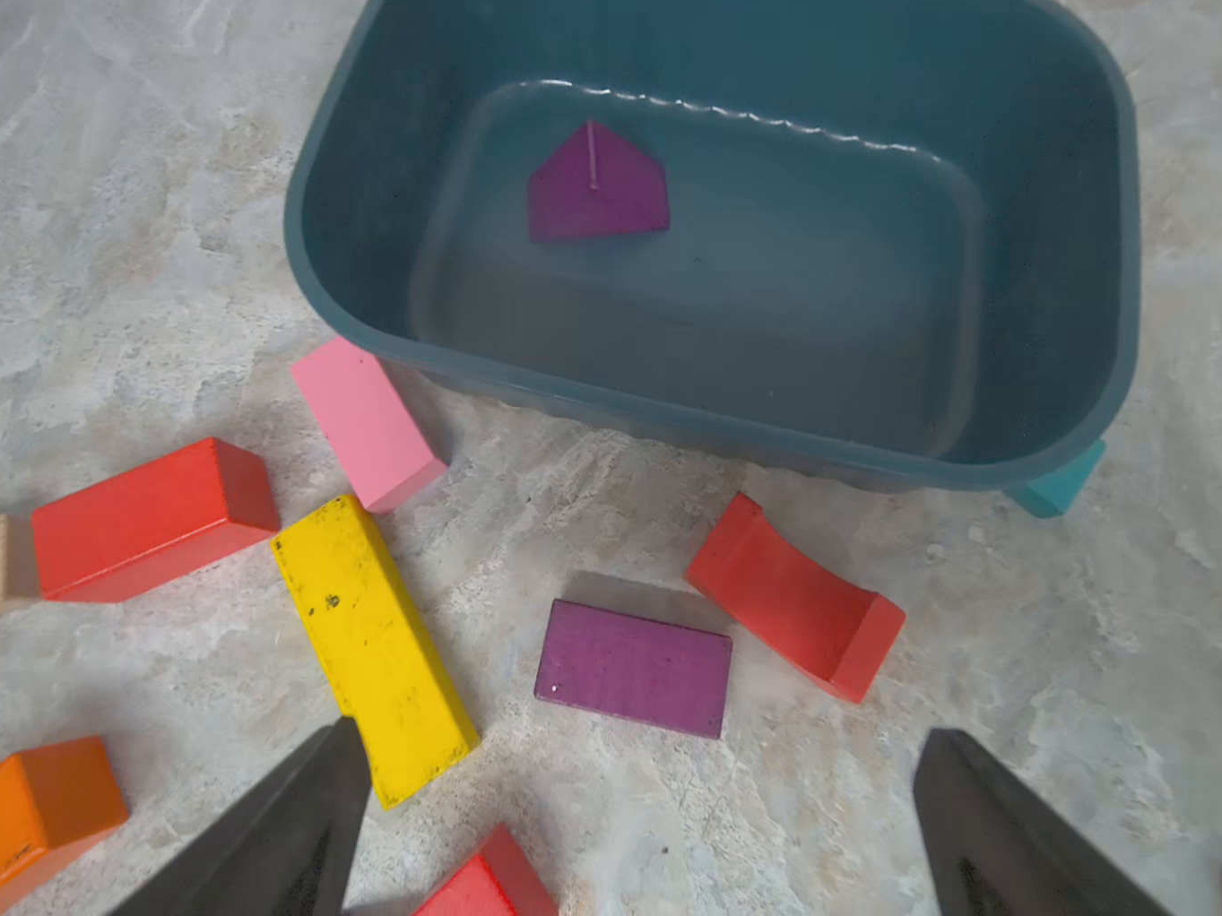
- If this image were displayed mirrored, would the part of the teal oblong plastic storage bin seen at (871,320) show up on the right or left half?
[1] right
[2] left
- [2]
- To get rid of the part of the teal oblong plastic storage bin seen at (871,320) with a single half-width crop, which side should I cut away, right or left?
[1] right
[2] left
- [1]
